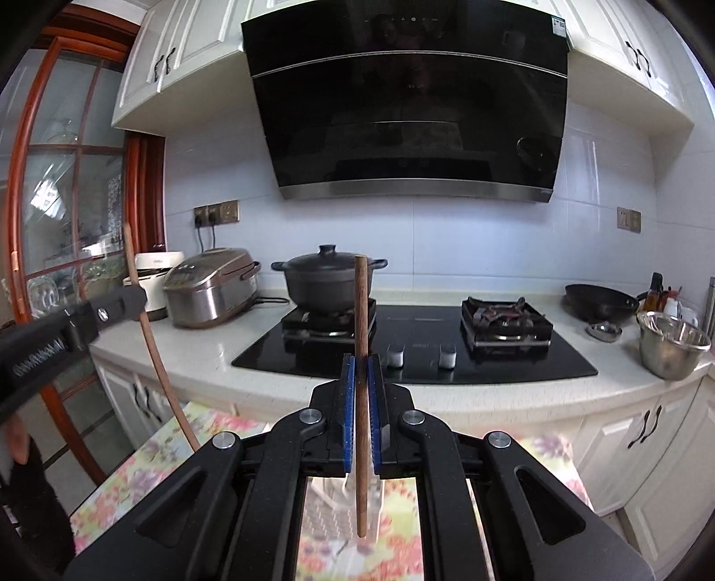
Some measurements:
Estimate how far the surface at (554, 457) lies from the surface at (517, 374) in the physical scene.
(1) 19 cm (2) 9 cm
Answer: 1
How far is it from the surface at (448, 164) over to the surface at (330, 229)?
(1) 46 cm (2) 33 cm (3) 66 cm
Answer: 1
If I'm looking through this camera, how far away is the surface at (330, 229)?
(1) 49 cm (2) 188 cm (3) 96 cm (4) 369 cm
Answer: 3
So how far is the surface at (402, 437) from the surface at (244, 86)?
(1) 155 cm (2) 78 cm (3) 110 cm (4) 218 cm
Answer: 3
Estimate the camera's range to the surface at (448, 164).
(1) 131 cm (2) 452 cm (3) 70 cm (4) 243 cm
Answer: 3
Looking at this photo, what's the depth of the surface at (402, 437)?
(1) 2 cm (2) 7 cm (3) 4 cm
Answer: 2
